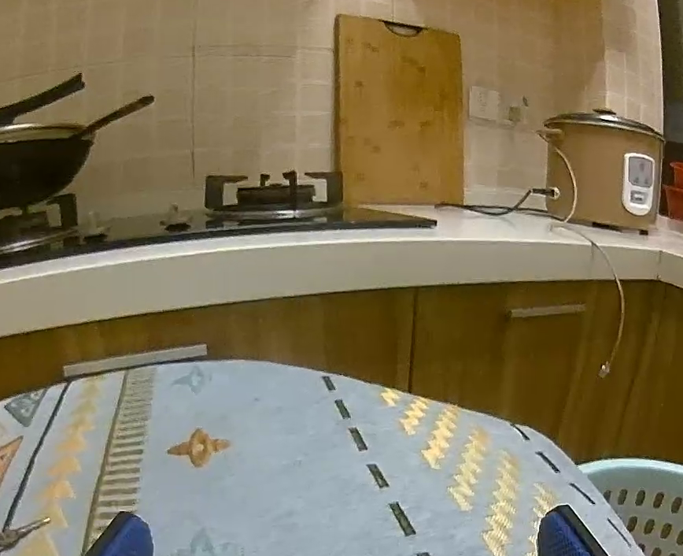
Question: How far is the surface at column 136, row 22 from me, looking through this camera? Report lengths in m. Number only.
Answer: 0.860

Question: Estimate the camera's range to the surface at column 364, row 105. Report lengths in m. Number only.
Answer: 1.042

Question: Estimate how far from the lens the surface at column 325, row 406 is. Report lengths in m. Number only.
Answer: 0.346

Question: Tell me by how much the surface at column 47, row 25 is farther from the camera than the surface at column 369, row 367. Report lengths in m. Number only.
Answer: 0.259

Question: What's the camera's distance to the surface at column 246, row 320? Report lengths in m. Number only.
Answer: 0.466

